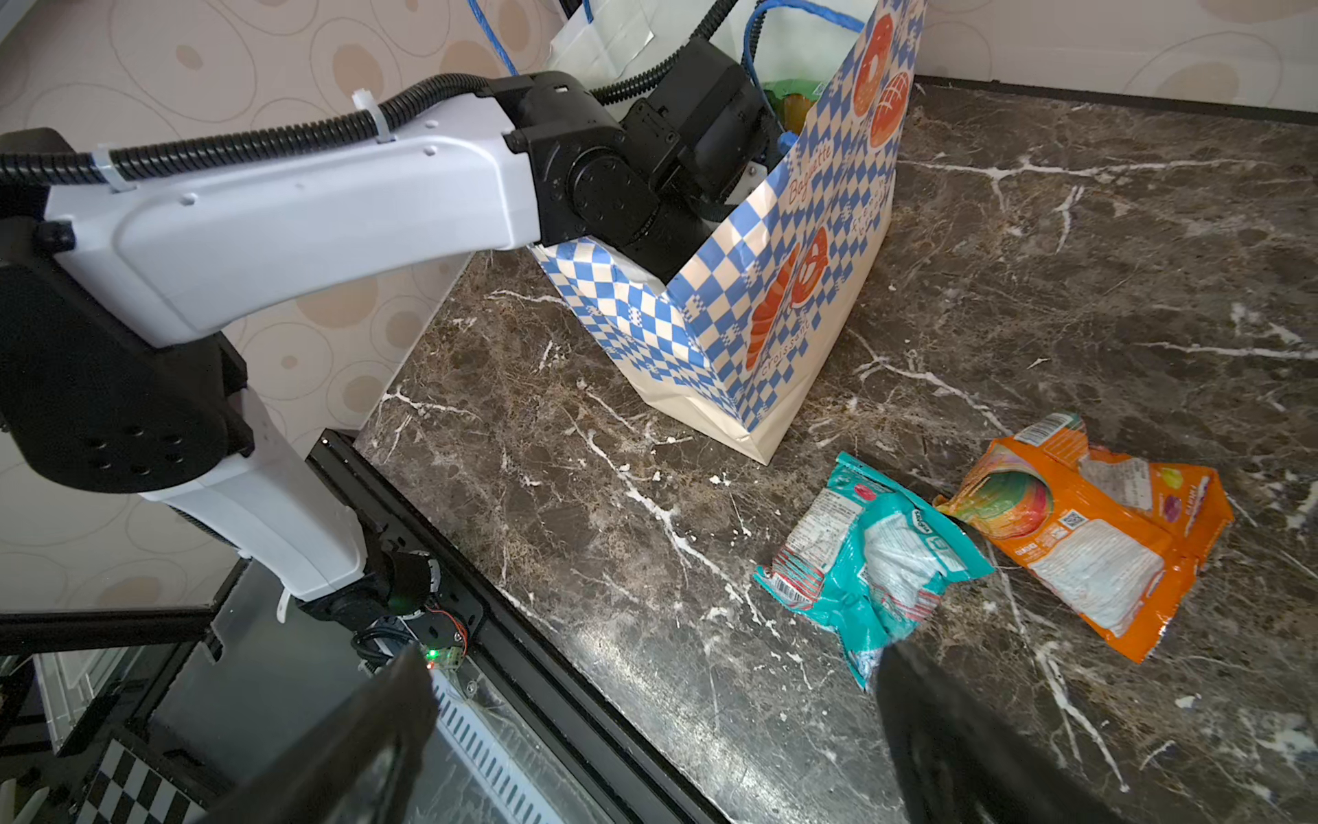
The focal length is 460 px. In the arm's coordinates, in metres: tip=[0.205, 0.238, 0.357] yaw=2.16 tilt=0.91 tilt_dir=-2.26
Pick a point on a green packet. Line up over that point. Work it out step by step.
Green packet: pixel (872, 556)
Going straight down, the gripper lands at: (801, 631)
Offset right in the picture ~ 0.062 m
Offset up in the picture ~ 0.052 m
Picture right, in the arm's axes = (cos(yaw), sin(yaw)) = (cos(2.16), sin(2.16)) = (-0.556, 0.831)
Picture up, in the arm's axes = (-sin(yaw), cos(yaw)) = (-0.831, -0.556)
Move = offset right * picture right + offset up * picture up = 0.062 * (-0.556, 0.831) + 0.052 * (-0.831, -0.556) = (-0.078, 0.023) m
Target = tip + move = (0.205, 0.238) + (-0.078, 0.023) = (0.127, 0.261) m
Distance to move = sqrt((-0.078)**2 + 0.023**2) = 0.081 m
Lined up already (within 0.02 m)? 0.081 >= 0.02, so no
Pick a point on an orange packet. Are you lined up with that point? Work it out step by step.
Orange packet: pixel (1109, 524)
Going straight down, the gripper lands at: (801, 631)
Offset right in the picture ~ 0.207 m
Offset up in the picture ~ 0.064 m
Picture right, in the arm's axes = (cos(yaw), sin(yaw)) = (cos(2.16), sin(2.16)) = (-0.556, 0.831)
Picture up, in the arm's axes = (-sin(yaw), cos(yaw)) = (-0.831, -0.556)
Move = offset right * picture right + offset up * picture up = 0.207 * (-0.556, 0.831) + 0.064 * (-0.831, -0.556) = (-0.168, 0.136) m
Target = tip + move = (0.205, 0.238) + (-0.168, 0.136) = (0.037, 0.374) m
Distance to move = sqrt((-0.168)**2 + 0.136**2) = 0.216 m
Lined up (within 0.02 m)? 0.216 >= 0.02, so no
